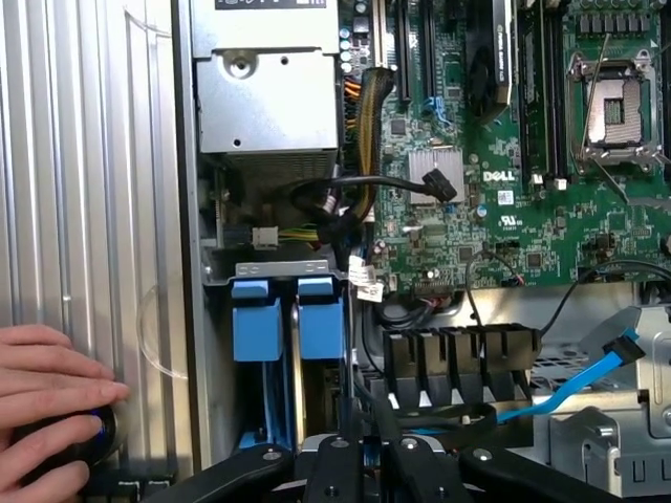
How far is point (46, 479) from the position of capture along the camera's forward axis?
27.7 cm

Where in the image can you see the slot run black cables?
(384, 181)

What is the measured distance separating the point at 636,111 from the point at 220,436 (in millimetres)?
406

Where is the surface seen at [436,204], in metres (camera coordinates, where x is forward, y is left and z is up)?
(0.340, -0.084, 0.042)

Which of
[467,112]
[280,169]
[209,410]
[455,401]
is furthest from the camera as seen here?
[467,112]

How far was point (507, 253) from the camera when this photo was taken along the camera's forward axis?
0.345 meters

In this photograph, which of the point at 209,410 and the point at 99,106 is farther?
the point at 99,106

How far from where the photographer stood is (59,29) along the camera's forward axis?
13.81 inches

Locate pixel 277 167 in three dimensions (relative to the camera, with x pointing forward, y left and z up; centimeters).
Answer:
(22.2, 3.1, 4.8)

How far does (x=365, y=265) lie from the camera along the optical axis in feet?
0.946

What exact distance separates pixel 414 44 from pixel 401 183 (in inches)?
6.10

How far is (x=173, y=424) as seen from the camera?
35.9cm

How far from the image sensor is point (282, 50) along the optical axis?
18.8 cm

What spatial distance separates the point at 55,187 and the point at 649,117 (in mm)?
514

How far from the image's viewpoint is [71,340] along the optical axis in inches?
13.95

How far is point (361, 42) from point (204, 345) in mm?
274

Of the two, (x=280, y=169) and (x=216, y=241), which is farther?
(x=280, y=169)

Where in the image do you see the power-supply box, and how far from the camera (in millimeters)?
(267, 90), 189 millimeters

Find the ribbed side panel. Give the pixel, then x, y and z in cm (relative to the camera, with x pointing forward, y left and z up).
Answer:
(84, 177), at (35.4, 21.7, 6.8)

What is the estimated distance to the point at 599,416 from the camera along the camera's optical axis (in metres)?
0.215
